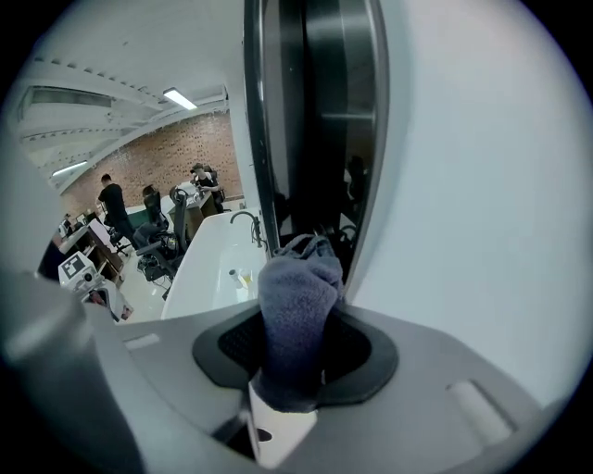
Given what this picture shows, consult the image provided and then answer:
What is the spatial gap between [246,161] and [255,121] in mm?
2557

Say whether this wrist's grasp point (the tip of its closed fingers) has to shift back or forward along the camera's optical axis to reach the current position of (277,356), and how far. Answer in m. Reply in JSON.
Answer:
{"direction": "back", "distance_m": 0.030}

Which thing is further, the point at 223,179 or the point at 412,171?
the point at 223,179

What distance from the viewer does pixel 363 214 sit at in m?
0.08

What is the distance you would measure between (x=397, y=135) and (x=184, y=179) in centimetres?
455.3

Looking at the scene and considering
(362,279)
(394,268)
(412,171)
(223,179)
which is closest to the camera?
(412,171)

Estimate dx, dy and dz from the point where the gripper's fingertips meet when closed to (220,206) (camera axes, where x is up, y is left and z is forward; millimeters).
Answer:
(529, 1434, 2380)

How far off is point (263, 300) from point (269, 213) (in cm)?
12.0

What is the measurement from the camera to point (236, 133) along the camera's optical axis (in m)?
2.00

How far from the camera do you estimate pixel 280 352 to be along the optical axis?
0.08 meters

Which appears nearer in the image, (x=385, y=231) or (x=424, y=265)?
(x=424, y=265)

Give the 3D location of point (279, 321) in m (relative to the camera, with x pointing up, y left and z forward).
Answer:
(-0.057, 0.010, 0.079)

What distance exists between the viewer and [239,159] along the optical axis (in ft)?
7.39

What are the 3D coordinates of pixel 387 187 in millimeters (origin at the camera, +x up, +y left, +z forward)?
(24, -49, 65)

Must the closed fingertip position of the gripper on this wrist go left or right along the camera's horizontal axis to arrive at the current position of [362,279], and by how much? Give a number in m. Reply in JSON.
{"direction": "right", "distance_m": 0.061}

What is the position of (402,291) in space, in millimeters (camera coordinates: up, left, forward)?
(-36, -65, 69)

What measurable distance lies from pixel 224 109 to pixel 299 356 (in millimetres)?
4138

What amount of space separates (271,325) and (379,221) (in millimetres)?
94

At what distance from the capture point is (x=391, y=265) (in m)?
0.08

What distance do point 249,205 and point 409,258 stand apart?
290.5 cm

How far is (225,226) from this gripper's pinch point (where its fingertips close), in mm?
1859

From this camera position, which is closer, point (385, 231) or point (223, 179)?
point (385, 231)

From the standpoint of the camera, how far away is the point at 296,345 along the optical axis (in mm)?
77

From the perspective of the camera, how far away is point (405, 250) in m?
0.07

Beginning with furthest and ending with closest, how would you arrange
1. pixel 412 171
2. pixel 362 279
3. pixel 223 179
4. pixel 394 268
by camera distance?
pixel 223 179 → pixel 362 279 → pixel 394 268 → pixel 412 171

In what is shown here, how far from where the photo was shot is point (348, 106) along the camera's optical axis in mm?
62

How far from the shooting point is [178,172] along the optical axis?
117.34 inches
